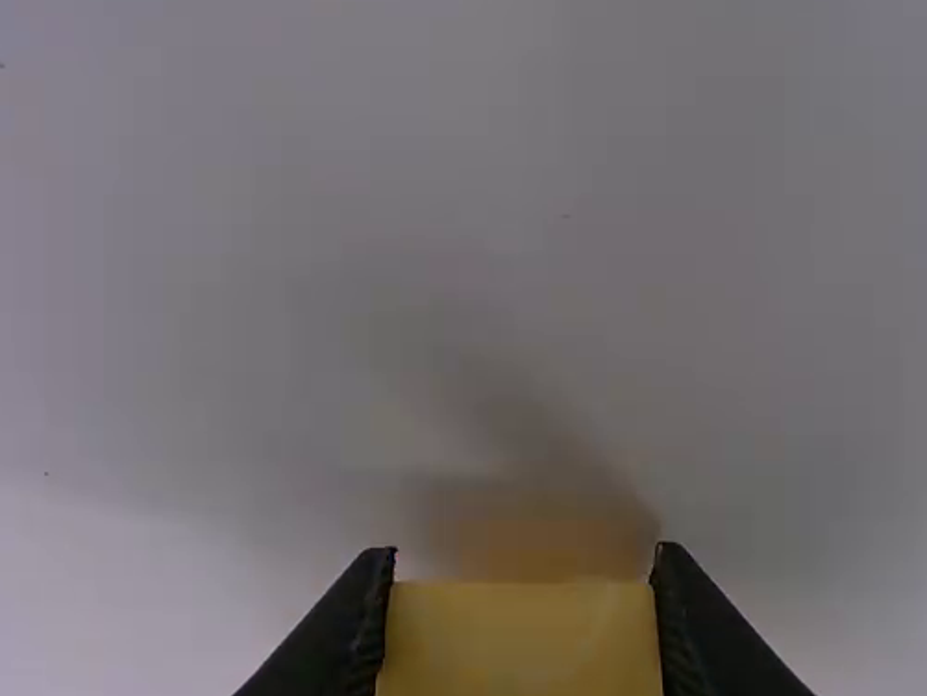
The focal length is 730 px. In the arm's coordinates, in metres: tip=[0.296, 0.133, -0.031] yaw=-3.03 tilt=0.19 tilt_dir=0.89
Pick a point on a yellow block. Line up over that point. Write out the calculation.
Yellow block: at (500, 669)
Going straight down, the gripper lands at: (525, 587)
Error right in the image ≈ -0.001 m
Error up in the image ≈ 0.003 m
Image right, in the arm's axes = (cos(yaw), sin(yaw)) = (cos(-3.03), sin(-3.03)) = (-0.994, -0.111)
Image up, in the arm's axes = (-sin(yaw), cos(yaw)) = (0.111, -0.994)
Move = error right · image right + error up · image up = -0.001 · (-0.994, -0.111) + 0.003 · (0.111, -0.994) = (0.001, -0.003) m
Target = tip + move = (0.296, 0.133) + (0.001, -0.003) = (0.297, 0.130) m
Distance to move = √(0.001² + (-0.003)²) = 0.003 m
Lined up before moving (within 0.02 m)? 0.003 < 0.02, so yes
